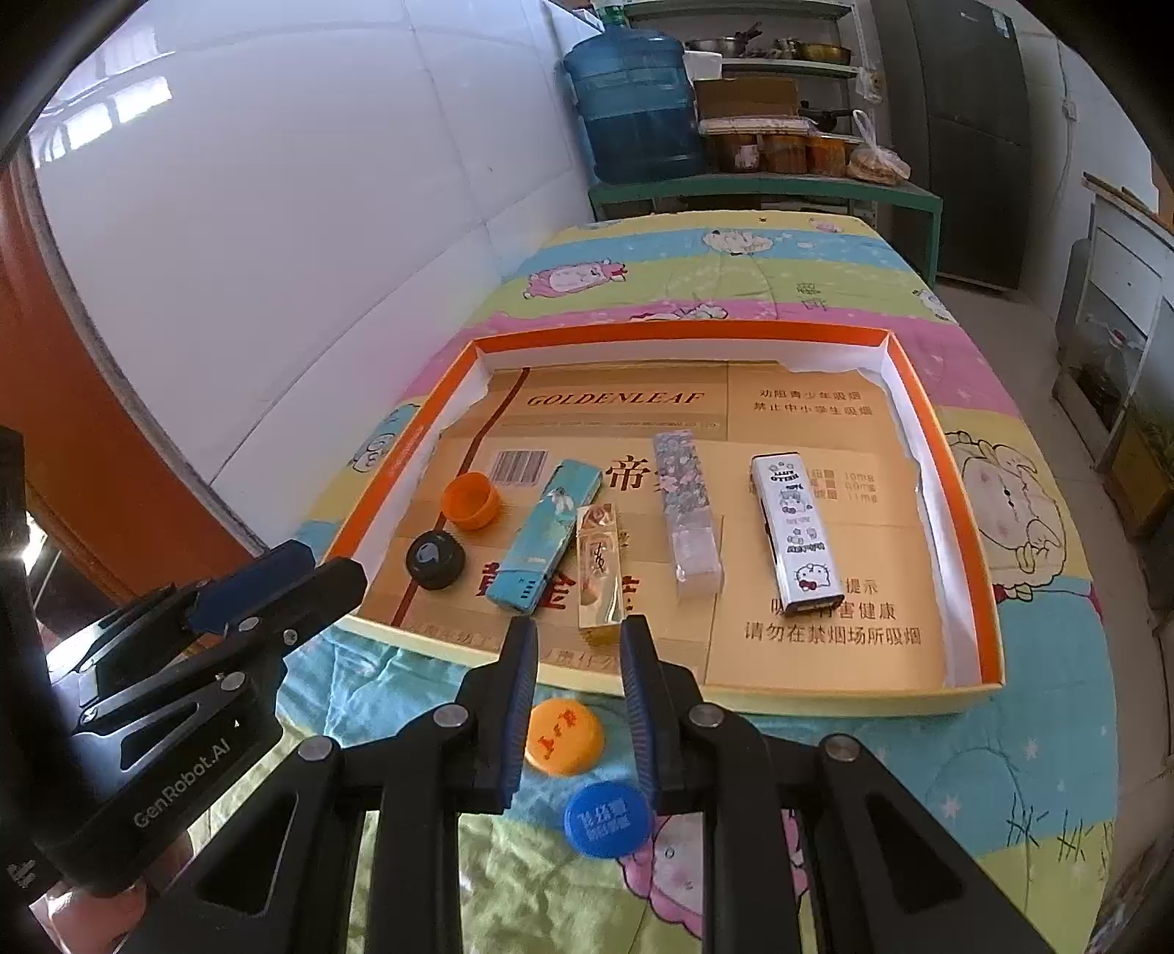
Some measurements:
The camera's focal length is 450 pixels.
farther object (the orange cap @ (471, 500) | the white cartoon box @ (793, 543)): The orange cap
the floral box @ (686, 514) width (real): 2.0 centimeters
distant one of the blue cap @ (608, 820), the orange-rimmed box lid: The orange-rimmed box lid
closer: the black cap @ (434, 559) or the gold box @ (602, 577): The gold box
